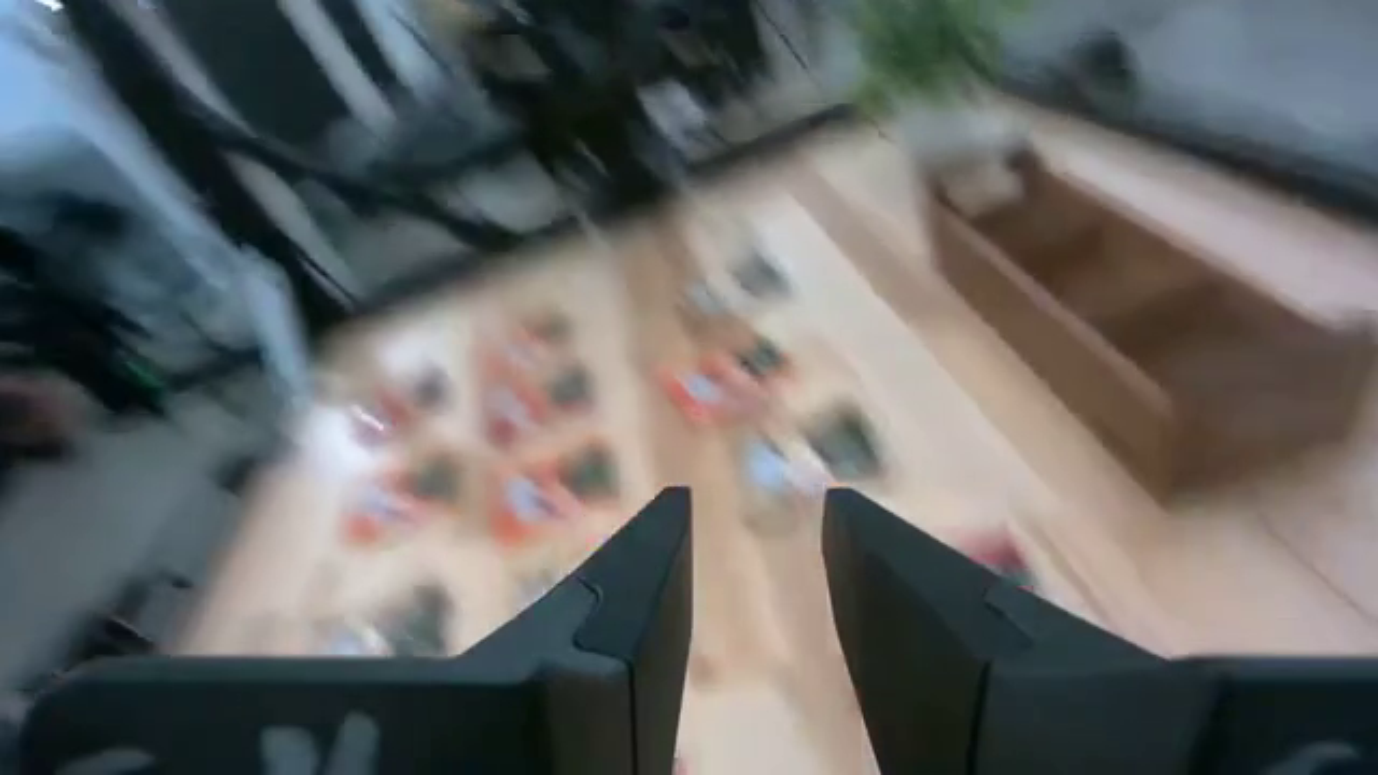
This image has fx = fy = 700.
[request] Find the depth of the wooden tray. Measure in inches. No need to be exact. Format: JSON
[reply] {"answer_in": 15}
